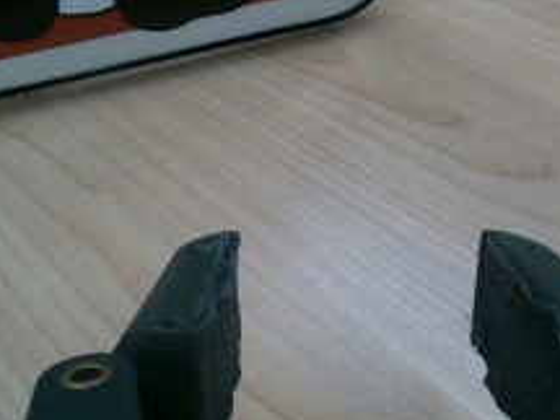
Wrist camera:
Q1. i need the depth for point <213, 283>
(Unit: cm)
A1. Close to 8 cm.

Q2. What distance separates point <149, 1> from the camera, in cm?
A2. Somewhere near 19 cm.

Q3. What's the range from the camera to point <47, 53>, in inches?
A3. Maybe 8 in.

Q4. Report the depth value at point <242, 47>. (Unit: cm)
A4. It's roughly 22 cm from the lens.

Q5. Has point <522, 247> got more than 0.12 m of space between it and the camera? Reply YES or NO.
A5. NO.

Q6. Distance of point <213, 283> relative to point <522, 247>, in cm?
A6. They're about 5 cm apart.

